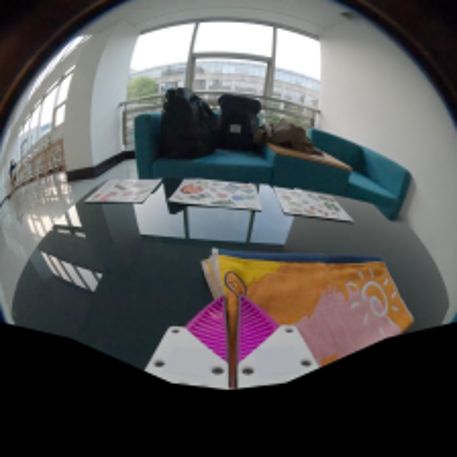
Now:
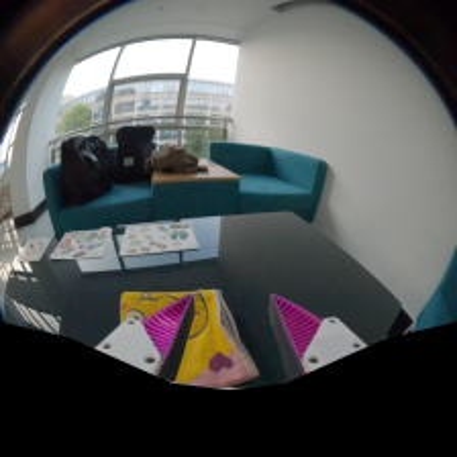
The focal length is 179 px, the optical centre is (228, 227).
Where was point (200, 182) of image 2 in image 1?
[318, 164]
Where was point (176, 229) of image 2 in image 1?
[326, 201]
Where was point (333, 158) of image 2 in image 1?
[415, 170]
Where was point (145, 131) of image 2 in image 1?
[252, 104]
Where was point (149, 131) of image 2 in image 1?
[256, 105]
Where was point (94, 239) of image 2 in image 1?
[238, 191]
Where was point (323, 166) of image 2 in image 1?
[408, 176]
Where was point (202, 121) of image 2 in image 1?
[293, 107]
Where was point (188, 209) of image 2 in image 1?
[304, 186]
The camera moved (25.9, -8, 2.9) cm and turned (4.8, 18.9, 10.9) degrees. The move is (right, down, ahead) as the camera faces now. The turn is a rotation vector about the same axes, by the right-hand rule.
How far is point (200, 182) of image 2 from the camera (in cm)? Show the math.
Same point in image 1: (318, 164)
Lens distortion: too large to triangulate
Estimated depth ≈ 86.1 cm
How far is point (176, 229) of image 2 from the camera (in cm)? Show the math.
Same point in image 1: (326, 201)
Lens distortion: too large to triangulate
Estimated depth ≈ 51.6 cm
